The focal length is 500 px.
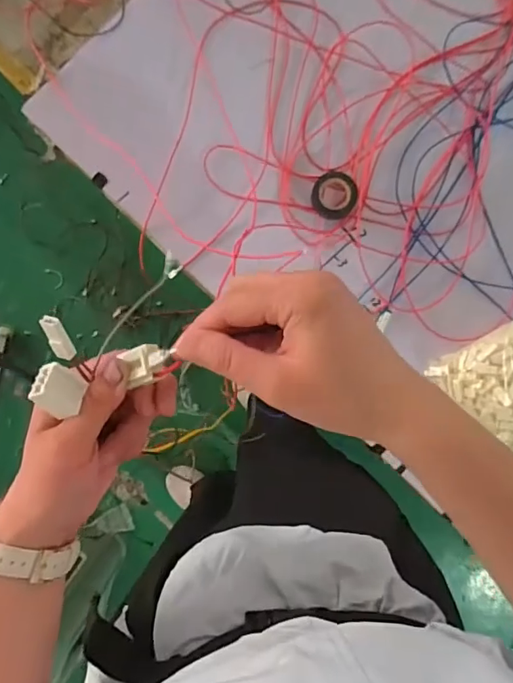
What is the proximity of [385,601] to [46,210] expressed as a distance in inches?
49.55

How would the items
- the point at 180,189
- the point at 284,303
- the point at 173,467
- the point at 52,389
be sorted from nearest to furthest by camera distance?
the point at 284,303 → the point at 52,389 → the point at 180,189 → the point at 173,467

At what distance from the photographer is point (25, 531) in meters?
0.282

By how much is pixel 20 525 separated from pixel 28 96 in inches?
20.63

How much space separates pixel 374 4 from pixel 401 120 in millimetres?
140

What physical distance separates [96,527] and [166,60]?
1.121m

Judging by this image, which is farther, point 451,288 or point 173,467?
point 173,467

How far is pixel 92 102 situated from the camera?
57.9 centimetres

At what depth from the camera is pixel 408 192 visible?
24.04 inches

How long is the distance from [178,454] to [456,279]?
2.969 ft

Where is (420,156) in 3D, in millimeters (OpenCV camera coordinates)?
(200, -225, 608)

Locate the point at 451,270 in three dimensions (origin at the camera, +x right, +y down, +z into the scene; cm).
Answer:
(23.9, -8.7, 61.3)

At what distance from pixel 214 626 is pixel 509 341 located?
0.428 metres

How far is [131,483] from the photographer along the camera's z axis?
1.335 metres

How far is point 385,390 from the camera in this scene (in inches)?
9.88

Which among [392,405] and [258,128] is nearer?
[392,405]

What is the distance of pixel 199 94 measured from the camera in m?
0.590

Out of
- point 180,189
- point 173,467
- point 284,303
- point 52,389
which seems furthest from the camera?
point 173,467

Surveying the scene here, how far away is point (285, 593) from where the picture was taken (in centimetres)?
34.7

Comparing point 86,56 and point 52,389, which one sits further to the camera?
point 86,56

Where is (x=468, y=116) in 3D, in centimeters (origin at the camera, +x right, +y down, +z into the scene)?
(25.8, -27.3, 60.7)

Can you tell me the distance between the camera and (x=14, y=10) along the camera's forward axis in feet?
1.956

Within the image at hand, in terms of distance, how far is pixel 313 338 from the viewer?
0.240 meters
